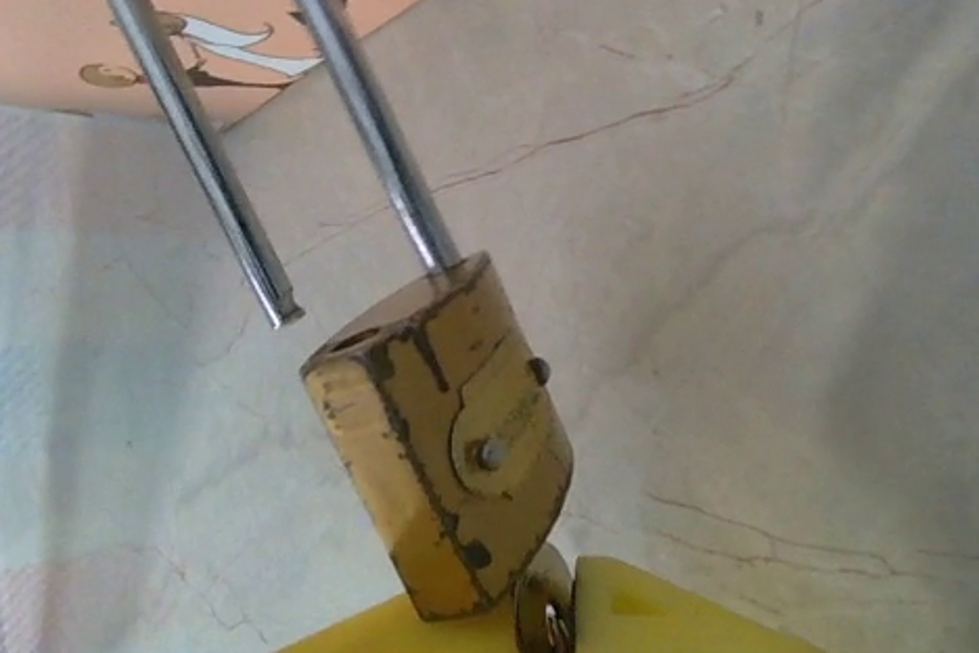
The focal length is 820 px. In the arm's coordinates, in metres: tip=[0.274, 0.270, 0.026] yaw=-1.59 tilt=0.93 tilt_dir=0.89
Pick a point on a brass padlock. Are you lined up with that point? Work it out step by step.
Brass padlock: pixel (429, 396)
Where the gripper would land, going straight down: (641, 576)
Gap right in the image ≈ 0.010 m (measured in the arm's xy plane; from this camera angle, the point appears left of the landing spot)
Gap up in the image ≈ 0.025 m
Image right, in the arm's axes = (cos(yaw), sin(yaw)) = (cos(-1.59), sin(-1.59)) = (-0.019, -1.000)
Image up, in the arm's axes = (-sin(yaw), cos(yaw)) = (1.000, -0.019)
Move = gap right * image right + gap up * image up = 0.010 * (-0.019, -1.000) + 0.025 * (1.000, -0.019) = (0.025, -0.010) m
Target = tip + move = (0.274, 0.270) + (0.025, -0.010) = (0.299, 0.260) m
Length of the move = sqrt(0.025^2 + (-0.010)^2) = 0.027 m
Lined up (within 0.02 m)? 0.027 >= 0.02, so no
